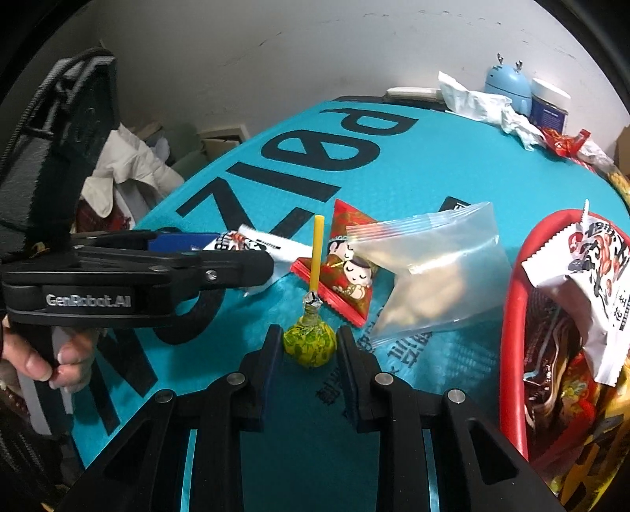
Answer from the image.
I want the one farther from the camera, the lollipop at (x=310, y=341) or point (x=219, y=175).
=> My answer is point (x=219, y=175).
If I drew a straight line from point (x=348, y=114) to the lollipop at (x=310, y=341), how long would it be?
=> The distance is about 36.3 centimeters.
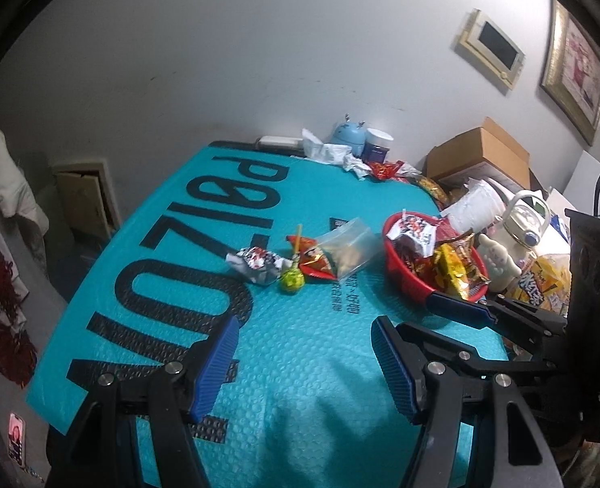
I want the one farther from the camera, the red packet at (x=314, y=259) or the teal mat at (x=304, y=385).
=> My answer is the red packet.
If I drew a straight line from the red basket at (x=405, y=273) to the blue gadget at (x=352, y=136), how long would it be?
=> The distance is about 41.8 centimeters.
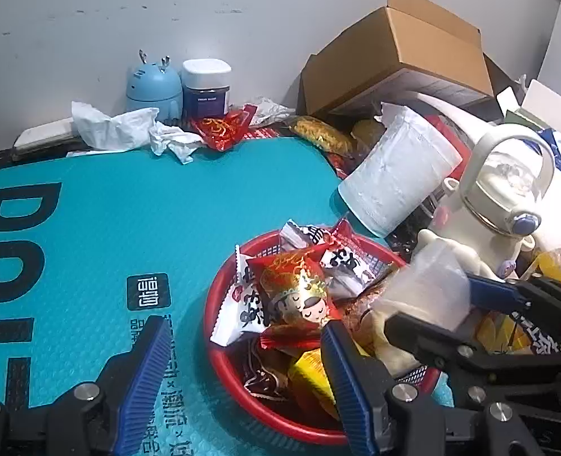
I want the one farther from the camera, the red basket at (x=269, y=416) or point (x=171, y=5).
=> My answer is point (x=171, y=5).
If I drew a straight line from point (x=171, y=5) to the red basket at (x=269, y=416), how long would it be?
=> The distance is about 51.0 centimeters.
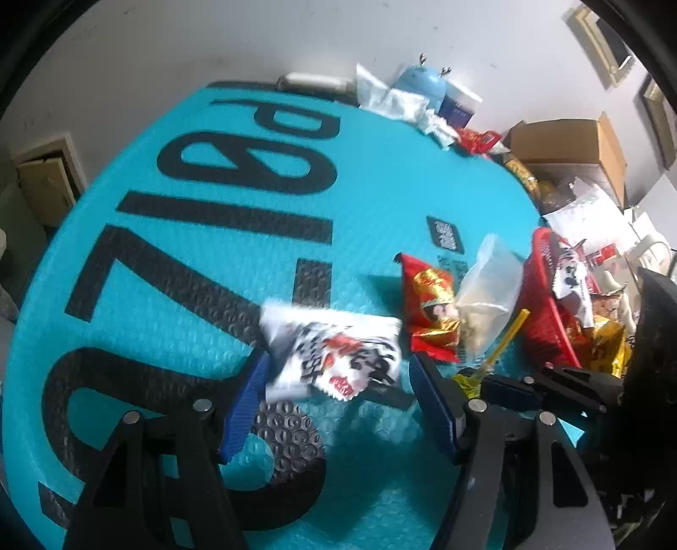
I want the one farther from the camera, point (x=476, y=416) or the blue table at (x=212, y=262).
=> My answer is the blue table at (x=212, y=262).
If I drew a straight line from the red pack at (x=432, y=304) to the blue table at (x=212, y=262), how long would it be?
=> The distance is about 13.3 centimeters.
